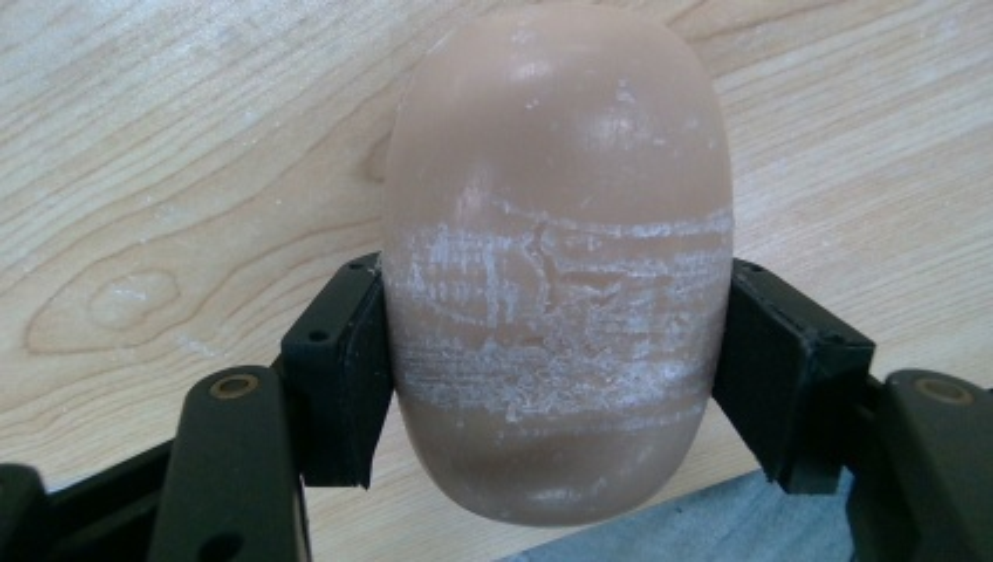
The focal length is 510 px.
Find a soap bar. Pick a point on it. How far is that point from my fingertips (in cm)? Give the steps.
Where the fingertips would meet: at (542, 310), depth ≈ 11.2 cm
Soap bar: at (556, 200), depth ≈ 7.3 cm
Ahead = object depth - fingertip depth = 7.3 - 11.2 = -3.9 cm
Right of the fingertips ≈ -0.2 cm
Down from the fingertips ≈ -1.8 cm
Straight-line distance = √(ahead² + right² + down²) = √((-3.9)² + (-0.2)² + (-1.8)²) = 4.3 cm
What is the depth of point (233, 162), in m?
0.11
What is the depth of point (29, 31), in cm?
9.8
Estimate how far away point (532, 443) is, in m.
0.08
